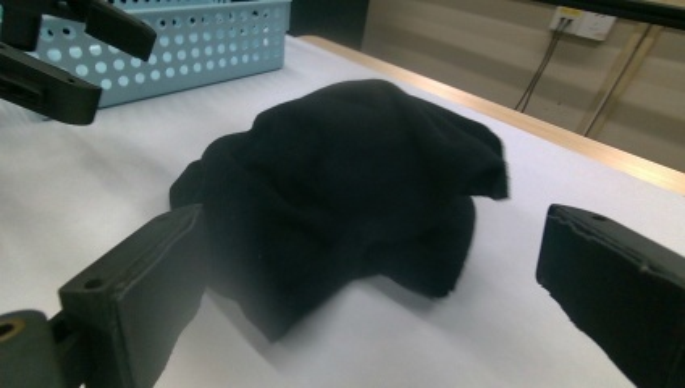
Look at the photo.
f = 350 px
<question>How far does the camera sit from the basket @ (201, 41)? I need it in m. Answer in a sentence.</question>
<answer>It's about 0.362 m away.</answer>
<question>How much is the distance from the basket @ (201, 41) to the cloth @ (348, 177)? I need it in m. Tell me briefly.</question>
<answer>~0.270 m</answer>
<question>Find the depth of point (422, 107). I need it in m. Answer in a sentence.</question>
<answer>The camera is 0.185 m from point (422, 107).</answer>
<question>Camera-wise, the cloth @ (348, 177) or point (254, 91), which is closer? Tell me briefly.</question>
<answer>The cloth @ (348, 177), I think.</answer>
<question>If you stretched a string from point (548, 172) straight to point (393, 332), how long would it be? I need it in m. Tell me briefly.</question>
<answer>Approximately 0.231 m.</answer>
